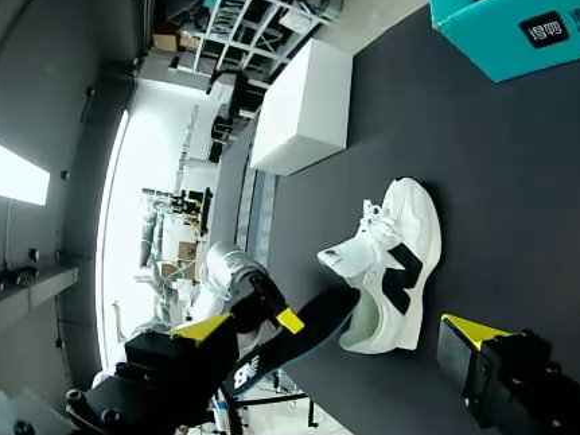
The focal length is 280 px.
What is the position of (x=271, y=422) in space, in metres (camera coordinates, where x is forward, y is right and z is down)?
(2.888, -0.356, 2.556)

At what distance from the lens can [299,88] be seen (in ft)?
2.16

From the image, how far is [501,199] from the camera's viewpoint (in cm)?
30.1

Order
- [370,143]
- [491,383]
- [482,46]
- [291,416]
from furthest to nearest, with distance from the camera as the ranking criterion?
[291,416]
[370,143]
[482,46]
[491,383]

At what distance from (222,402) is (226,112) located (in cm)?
332.1

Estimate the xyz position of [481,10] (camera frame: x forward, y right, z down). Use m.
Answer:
(0.192, 0.195, -0.232)

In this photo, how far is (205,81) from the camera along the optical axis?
449.8cm

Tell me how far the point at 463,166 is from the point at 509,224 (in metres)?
0.12

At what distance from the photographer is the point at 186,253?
168.91 inches

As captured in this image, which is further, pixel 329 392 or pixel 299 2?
pixel 299 2

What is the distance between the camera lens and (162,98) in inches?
172.04

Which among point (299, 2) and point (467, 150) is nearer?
point (467, 150)

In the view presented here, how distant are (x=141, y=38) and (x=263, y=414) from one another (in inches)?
242.54

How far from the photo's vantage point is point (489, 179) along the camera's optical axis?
321 mm

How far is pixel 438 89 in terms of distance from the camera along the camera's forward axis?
1.393ft

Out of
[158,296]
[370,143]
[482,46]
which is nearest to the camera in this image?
[482,46]

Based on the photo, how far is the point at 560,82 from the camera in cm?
20.9

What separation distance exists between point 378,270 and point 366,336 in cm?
10.9

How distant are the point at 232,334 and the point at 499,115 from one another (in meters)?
0.43

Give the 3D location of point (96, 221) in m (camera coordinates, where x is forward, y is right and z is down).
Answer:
(3.942, -3.292, 0.067)

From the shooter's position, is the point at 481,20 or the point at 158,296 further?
the point at 158,296

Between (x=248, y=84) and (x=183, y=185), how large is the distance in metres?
1.74

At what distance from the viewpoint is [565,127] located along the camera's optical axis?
0.687 feet
